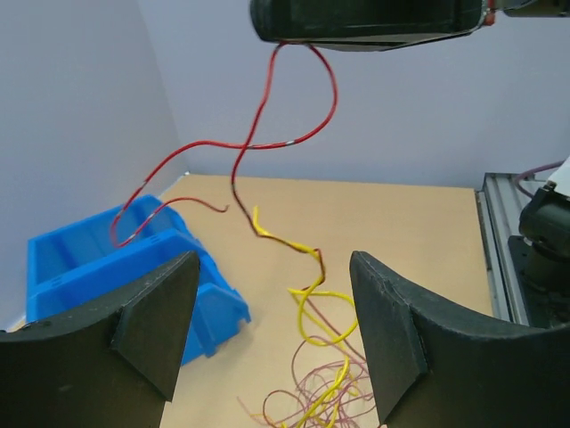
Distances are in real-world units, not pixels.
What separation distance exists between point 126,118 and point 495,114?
29.54 inches

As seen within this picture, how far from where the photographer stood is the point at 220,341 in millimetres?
475

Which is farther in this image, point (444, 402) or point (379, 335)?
point (379, 335)

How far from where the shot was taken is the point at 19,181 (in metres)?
0.56

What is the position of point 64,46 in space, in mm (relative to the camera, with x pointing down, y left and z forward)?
(-301, 390, 602)

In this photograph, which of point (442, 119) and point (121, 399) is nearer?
point (121, 399)

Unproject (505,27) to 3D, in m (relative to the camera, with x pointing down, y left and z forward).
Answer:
(-0.320, -0.364, 0.576)

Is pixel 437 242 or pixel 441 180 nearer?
pixel 437 242

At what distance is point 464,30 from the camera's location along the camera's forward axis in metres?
0.14

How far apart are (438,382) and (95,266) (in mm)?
509

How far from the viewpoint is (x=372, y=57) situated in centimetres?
66.6

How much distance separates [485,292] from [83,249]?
0.65 metres

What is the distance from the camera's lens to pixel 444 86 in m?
0.66

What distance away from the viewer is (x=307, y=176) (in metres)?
0.86

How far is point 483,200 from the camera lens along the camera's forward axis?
69.4cm

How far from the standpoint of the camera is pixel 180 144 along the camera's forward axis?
928 mm

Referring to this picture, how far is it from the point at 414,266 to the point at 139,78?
0.69 metres
